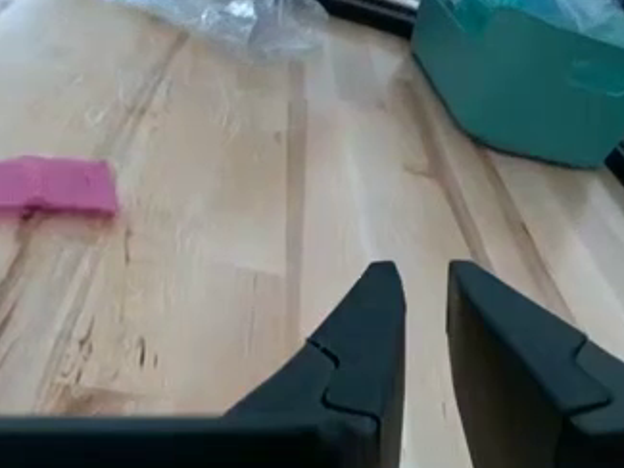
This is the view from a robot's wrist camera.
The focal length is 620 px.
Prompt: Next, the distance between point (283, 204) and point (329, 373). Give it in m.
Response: 0.301

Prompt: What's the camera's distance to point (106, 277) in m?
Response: 0.282

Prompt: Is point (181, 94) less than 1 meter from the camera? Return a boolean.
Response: true

